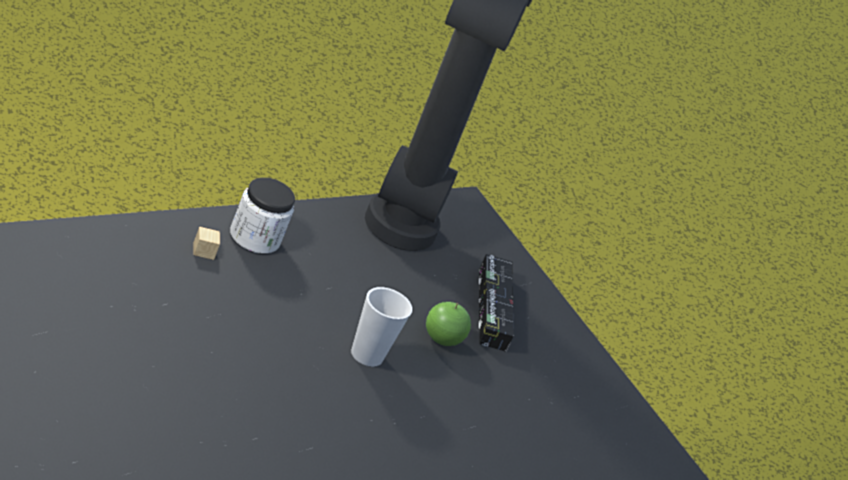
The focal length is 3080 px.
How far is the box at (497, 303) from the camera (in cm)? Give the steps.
Actual span ≈ 5.4 cm
Edge pixels: (479, 303), (512, 303)
Span in pixels = 512 - 479 = 33 px
Distance from the camera = focal length * actual span / span in pixels = 3080 * 5.4 / 33 = 504.0 cm
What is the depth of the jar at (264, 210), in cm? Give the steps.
Actual span ≈ 12.1 cm
Edge pixels: (249, 250), (277, 180)
Span in pixels = sqrt((277 - 249)^2 + (250 - 180)^2) = 75 px
Distance from the camera = focal length * actual span / span in pixels = 3080 * 12.1 / 75 = 496.9 cm
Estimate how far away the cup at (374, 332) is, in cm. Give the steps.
Actual span ≈ 12.1 cm
Edge pixels: (360, 361), (395, 291)
Span in pixels = sqrt((395 - 360)^2 + (361 - 291)^2) = 78 px
Distance from the camera = focal length * actual span / span in pixels = 3080 * 12.1 / 78 = 477.8 cm
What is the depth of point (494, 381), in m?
4.872
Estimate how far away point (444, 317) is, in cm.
486.3
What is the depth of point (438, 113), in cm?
489.9
